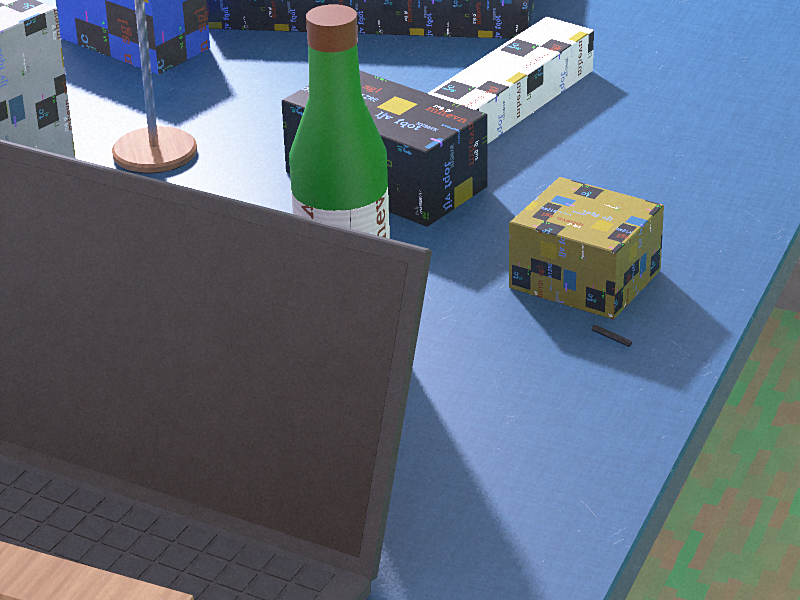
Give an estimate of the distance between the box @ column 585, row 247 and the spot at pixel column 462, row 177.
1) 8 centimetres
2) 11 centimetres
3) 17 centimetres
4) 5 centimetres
3)
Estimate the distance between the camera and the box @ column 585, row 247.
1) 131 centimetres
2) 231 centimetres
1)
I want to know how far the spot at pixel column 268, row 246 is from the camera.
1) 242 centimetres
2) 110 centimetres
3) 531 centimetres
2)
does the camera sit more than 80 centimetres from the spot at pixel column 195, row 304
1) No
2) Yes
2)
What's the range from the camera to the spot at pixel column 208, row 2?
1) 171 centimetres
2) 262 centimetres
1)
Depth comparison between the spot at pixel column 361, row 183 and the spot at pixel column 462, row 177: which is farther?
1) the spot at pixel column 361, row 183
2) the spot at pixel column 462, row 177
2)
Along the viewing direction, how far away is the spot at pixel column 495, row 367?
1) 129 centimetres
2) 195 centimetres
1)
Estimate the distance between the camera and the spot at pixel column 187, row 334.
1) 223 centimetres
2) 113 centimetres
2)
